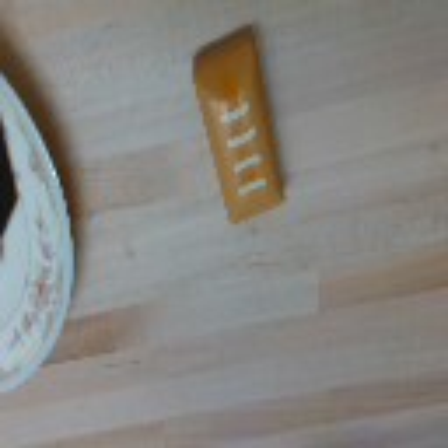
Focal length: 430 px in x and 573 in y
width of the orange-yellow block at pixel [239, 124]?
~44 mm
Give the depth of the orange-yellow block at pixel [239, 124] relative to the camera.
~301 mm
